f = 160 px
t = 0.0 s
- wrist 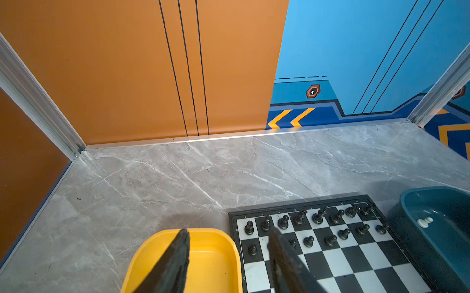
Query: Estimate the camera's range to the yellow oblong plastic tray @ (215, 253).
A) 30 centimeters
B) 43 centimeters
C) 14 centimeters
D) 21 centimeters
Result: A
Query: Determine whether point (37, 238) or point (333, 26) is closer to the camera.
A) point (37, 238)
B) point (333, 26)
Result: A
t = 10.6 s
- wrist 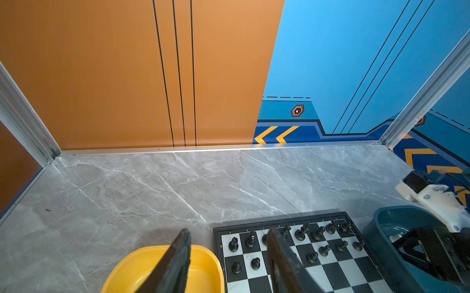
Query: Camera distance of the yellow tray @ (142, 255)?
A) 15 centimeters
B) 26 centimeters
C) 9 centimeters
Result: B
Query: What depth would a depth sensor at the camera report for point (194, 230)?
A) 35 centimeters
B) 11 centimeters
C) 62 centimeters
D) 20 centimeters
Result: A
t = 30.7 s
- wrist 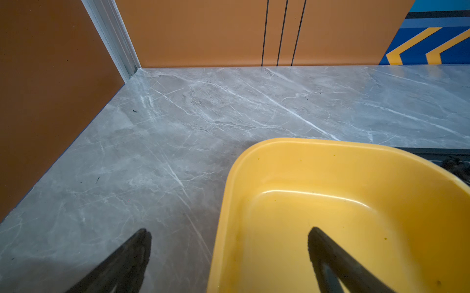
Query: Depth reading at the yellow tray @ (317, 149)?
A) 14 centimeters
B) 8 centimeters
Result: A
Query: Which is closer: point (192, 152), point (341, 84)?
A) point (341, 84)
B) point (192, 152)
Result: B
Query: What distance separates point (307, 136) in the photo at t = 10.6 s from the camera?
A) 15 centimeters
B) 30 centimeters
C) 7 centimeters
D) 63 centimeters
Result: D
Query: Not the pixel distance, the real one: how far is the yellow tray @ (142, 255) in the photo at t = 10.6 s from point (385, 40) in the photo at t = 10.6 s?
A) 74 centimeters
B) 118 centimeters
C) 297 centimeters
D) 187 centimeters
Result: A
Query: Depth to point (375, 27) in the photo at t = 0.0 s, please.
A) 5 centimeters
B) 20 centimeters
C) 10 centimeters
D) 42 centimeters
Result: D
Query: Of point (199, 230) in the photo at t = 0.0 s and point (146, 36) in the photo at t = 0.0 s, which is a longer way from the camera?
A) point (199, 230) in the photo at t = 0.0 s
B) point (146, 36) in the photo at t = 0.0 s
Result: B
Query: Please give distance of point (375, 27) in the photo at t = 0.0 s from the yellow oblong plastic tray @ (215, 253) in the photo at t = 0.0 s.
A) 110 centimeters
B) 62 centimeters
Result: B
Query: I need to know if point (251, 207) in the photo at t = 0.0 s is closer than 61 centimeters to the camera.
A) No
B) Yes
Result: B
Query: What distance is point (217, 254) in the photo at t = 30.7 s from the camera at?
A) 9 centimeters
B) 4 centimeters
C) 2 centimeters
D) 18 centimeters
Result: A
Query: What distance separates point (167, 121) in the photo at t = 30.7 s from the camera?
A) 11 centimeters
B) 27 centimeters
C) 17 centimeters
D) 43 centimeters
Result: B
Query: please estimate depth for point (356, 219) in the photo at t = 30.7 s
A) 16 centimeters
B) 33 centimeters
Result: A
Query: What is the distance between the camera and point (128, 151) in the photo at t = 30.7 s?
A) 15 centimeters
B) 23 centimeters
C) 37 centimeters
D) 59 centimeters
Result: B
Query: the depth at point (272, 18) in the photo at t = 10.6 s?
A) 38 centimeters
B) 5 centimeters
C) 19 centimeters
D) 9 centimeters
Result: A
